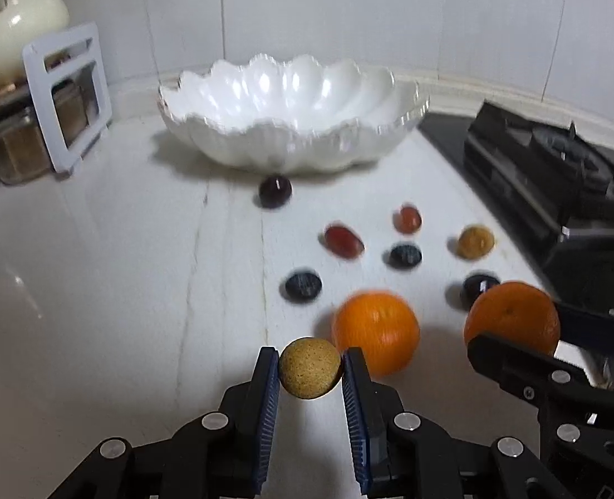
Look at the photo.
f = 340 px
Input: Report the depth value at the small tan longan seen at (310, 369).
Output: 10.7 centimeters
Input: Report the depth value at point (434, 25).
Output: 43.1 centimeters
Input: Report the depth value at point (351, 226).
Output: 26.4 centimeters
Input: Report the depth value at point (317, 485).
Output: 12.8 centimeters
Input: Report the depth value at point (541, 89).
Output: 50.7 centimeters
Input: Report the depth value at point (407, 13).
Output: 41.7 centimeters
